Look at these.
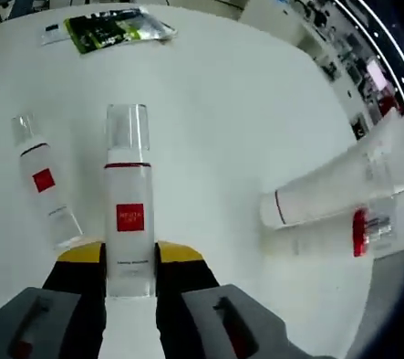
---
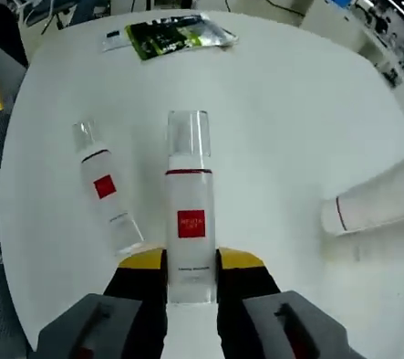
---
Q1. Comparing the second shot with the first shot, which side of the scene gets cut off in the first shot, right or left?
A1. left

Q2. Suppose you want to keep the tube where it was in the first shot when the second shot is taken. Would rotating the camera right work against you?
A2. no

